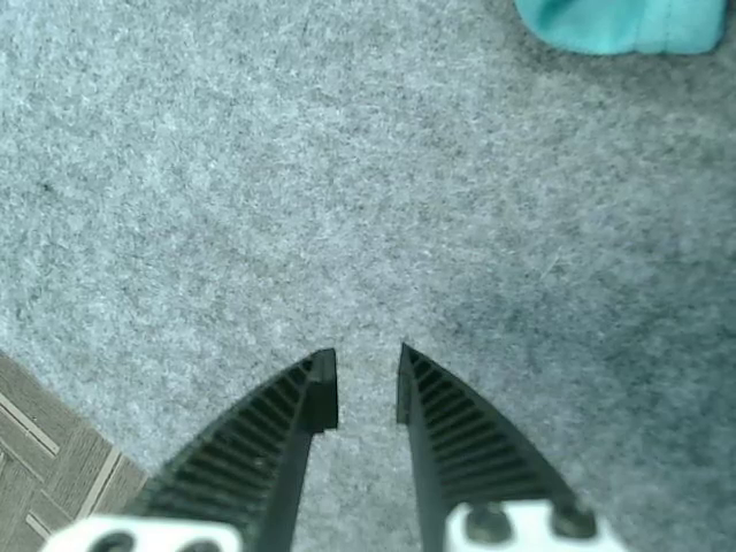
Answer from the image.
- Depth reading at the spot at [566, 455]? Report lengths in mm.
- The camera is 153 mm from the spot at [566, 455].
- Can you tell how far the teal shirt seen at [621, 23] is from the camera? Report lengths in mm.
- It's roughly 134 mm from the lens.
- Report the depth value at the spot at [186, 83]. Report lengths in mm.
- It's roughly 187 mm from the lens.
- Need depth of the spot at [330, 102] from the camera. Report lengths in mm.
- 169 mm.
